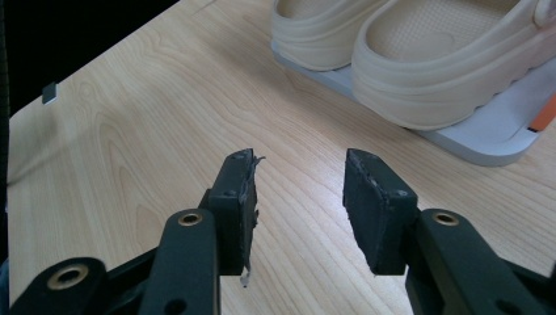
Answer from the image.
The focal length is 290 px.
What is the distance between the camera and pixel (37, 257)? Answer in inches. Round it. Close to 10 in.
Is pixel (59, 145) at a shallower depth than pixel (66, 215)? No.
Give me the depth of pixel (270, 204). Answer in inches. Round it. Depth: 8 in.
